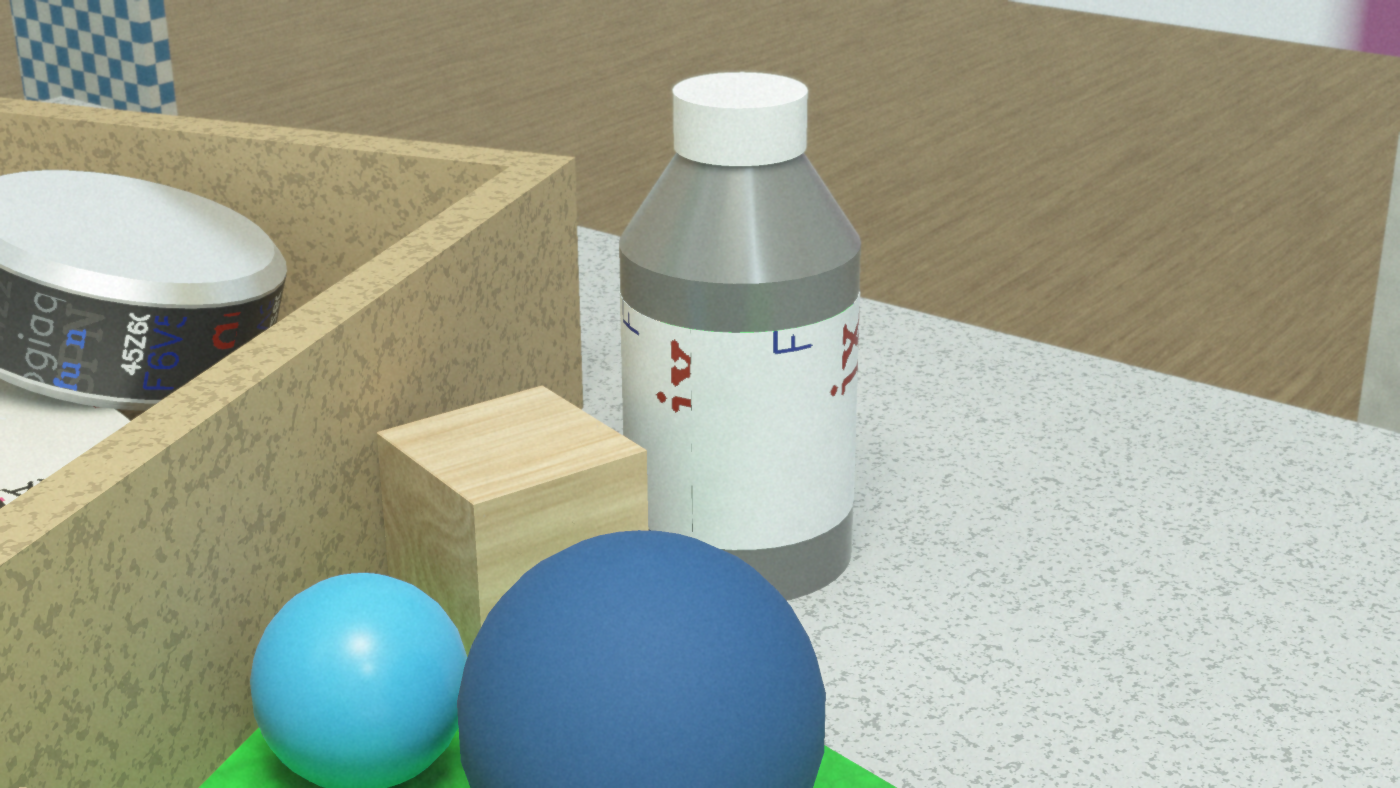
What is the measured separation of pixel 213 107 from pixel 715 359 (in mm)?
4080

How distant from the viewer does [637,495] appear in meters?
0.430

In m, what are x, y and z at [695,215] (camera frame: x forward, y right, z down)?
(0.425, -0.001, -0.039)

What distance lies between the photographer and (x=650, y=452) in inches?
17.63

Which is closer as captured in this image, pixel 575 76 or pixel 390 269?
pixel 390 269

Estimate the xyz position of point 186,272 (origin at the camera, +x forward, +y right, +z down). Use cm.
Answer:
(48.2, -12.8, -3.0)

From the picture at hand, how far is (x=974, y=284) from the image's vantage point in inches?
128.91

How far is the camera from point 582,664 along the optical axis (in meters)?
0.321

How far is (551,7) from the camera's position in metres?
5.192

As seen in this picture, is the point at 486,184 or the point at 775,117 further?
the point at 486,184

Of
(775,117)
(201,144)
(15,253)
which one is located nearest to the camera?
(775,117)

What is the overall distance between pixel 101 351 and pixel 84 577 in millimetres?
140

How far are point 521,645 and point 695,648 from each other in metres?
0.030

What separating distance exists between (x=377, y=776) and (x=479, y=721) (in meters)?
0.049

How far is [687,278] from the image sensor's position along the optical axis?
16.66 inches

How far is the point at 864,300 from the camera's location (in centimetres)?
63.3

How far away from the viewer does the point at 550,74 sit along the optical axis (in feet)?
14.939
